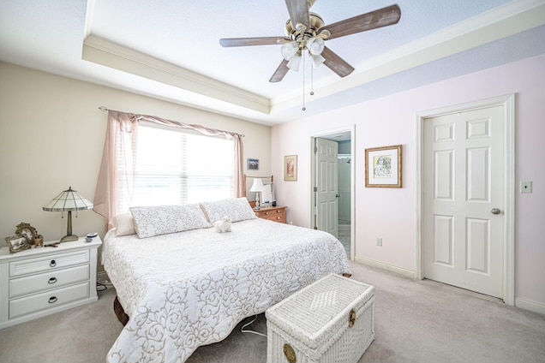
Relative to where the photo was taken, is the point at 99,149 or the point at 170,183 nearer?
the point at 99,149

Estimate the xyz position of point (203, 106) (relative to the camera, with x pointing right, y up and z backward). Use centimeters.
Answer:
(-112, 121, -356)

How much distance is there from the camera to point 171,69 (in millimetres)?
2768

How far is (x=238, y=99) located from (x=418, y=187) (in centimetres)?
285

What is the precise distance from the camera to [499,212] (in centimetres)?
234

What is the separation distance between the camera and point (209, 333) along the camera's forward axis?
1425 mm

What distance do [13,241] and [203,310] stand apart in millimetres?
2048

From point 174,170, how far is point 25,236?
1691 millimetres

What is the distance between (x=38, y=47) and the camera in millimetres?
2029

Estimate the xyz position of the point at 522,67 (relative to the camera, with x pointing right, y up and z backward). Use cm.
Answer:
(243, 112, -215)

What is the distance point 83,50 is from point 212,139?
1937 mm

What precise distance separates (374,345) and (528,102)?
2.66 metres

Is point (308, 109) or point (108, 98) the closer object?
point (108, 98)

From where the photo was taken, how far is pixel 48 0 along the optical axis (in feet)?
4.99

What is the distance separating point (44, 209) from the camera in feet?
7.21

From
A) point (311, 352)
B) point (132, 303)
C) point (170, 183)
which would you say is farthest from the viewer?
point (170, 183)

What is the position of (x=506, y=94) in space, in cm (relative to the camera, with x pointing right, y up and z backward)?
(236, 88, -223)

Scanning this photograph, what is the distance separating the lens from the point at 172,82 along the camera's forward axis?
2809 millimetres

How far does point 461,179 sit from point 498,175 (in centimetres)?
31

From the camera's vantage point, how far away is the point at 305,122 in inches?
165

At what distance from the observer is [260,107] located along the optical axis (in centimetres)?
384

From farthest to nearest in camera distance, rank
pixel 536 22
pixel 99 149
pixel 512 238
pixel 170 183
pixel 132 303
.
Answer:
pixel 170 183, pixel 99 149, pixel 512 238, pixel 536 22, pixel 132 303
